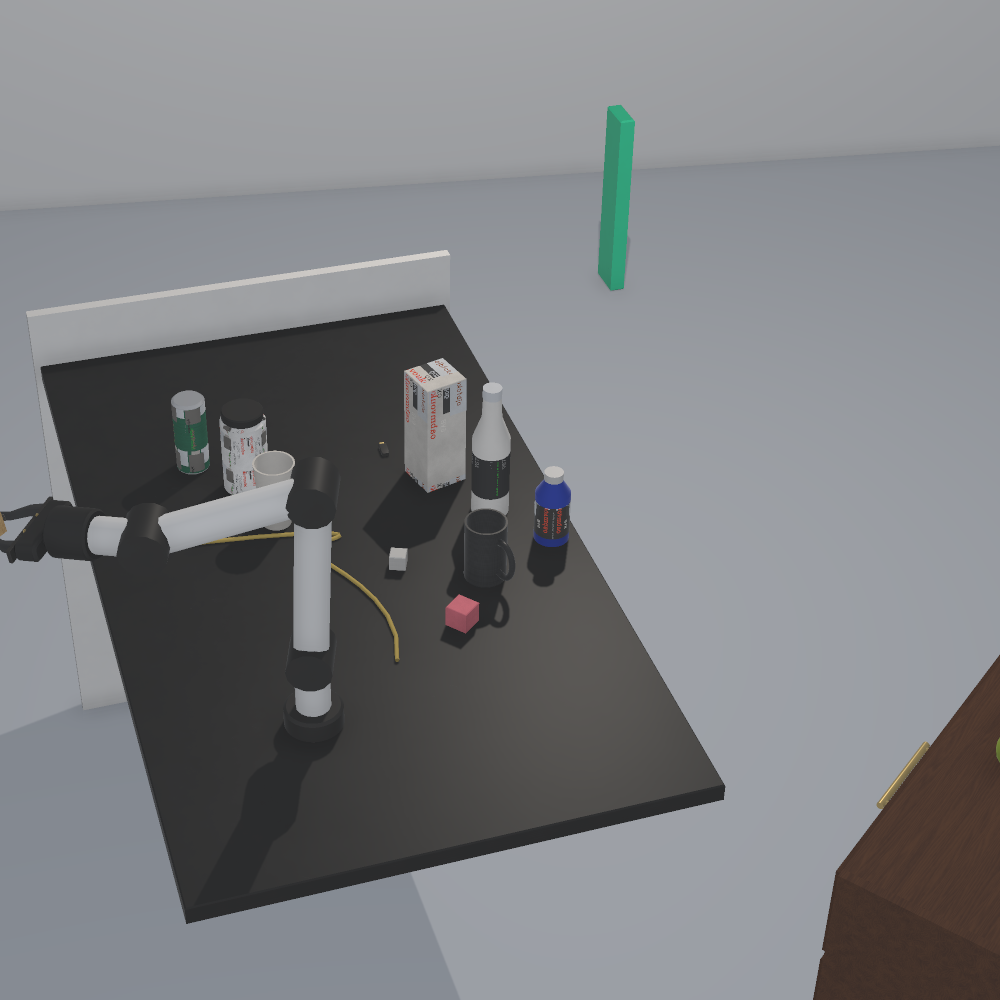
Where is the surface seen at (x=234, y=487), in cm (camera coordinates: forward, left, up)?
(316.1, 42.2, 2.0)

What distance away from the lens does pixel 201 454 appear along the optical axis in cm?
320.4

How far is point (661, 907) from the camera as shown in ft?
11.735

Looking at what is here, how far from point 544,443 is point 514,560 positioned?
5.851 feet

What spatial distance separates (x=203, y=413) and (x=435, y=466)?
1.244 feet

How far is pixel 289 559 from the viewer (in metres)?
3.055

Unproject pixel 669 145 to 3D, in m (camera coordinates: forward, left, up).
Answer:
(5.817, -0.496, 1.037)

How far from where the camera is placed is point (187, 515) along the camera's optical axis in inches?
97.71

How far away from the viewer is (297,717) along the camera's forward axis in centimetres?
272.4

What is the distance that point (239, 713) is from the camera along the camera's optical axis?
2779 millimetres

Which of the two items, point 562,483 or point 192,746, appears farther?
point 562,483

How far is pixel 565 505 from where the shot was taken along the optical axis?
305.4 centimetres

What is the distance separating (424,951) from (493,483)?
910mm

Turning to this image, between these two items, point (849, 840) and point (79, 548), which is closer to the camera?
point (79, 548)

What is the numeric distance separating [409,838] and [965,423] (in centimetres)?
263.2

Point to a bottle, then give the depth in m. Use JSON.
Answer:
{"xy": [552, 509], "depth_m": 3.049}

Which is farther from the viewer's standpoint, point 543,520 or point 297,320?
point 297,320

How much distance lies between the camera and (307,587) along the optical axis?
2.588 metres
